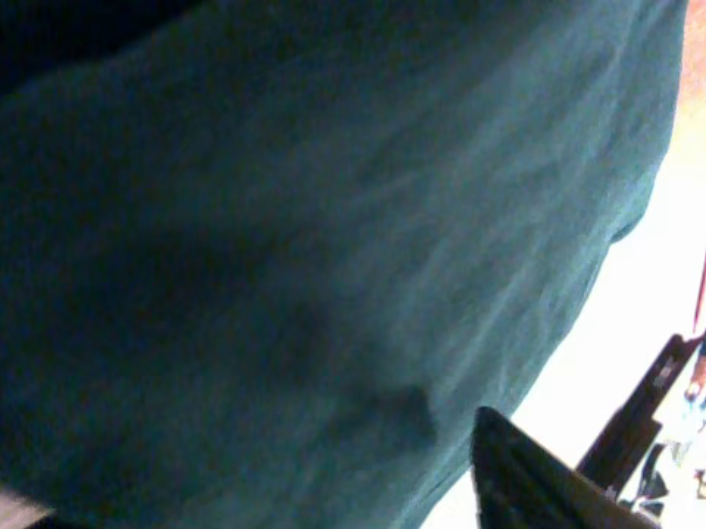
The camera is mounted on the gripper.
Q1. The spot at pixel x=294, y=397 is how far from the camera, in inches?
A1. 4.4 in

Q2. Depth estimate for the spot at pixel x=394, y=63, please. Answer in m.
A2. 0.102 m

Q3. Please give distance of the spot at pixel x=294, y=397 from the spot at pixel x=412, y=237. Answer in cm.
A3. 5.0 cm

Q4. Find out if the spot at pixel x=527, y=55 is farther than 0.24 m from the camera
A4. nope

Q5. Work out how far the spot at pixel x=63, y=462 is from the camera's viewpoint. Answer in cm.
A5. 7.8 cm

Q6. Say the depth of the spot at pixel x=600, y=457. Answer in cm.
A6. 34.2 cm

